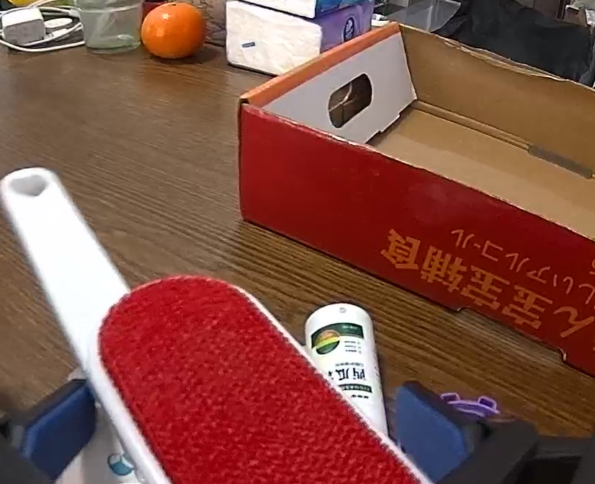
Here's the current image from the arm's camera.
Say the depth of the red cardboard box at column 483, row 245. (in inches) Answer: 9.0
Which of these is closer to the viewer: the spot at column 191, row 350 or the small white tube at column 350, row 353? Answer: spot at column 191, row 350
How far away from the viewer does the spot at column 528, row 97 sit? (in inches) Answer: 15.4
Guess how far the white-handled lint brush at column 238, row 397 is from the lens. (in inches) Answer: 4.6
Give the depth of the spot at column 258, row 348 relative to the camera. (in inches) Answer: 5.1
